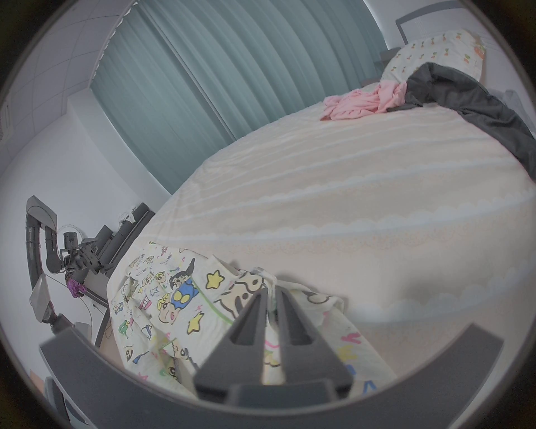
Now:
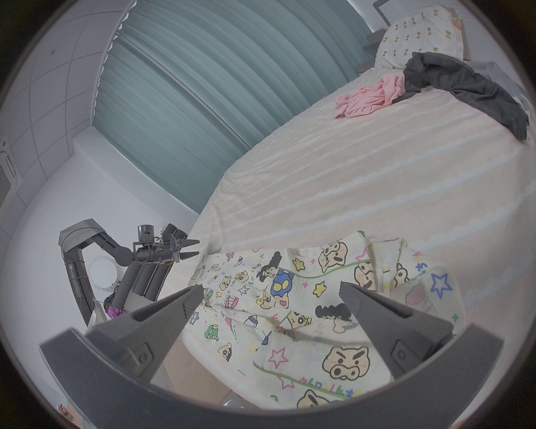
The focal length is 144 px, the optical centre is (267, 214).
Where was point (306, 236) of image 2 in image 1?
[228, 248]
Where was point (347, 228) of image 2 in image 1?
[274, 251]
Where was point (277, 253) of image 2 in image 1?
[193, 260]
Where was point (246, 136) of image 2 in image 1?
[233, 126]
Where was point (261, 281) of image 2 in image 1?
[171, 287]
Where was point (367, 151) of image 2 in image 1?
[338, 156]
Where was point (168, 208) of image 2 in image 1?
[143, 186]
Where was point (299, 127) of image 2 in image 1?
[284, 125]
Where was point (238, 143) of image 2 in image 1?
[224, 132]
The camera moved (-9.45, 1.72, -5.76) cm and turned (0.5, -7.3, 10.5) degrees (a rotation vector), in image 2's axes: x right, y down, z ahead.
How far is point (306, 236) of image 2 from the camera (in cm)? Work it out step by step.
Match in image 1: (228, 248)
Lens distortion: small
Without the rotation = (228, 248) rotated by (-0.5, 7.3, -10.5) degrees = (254, 253)
Parallax in x = 254 - 306 = -52 px
Pixels from centre = 254 - 267 = -13 px
Depth = (focal length * move right - pixels from centre * move ahead) / parallax = (144 * (-9.45) - (-13) * (-5.76)) / (-52) = (-1360.8 - 74.88) / (-52) = -1435.68 / (-52) = 27.6 cm
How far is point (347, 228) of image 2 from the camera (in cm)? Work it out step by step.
Match in image 1: (274, 251)
Lens distortion: too large to triangulate
Depth by eye ~ 21.5 cm
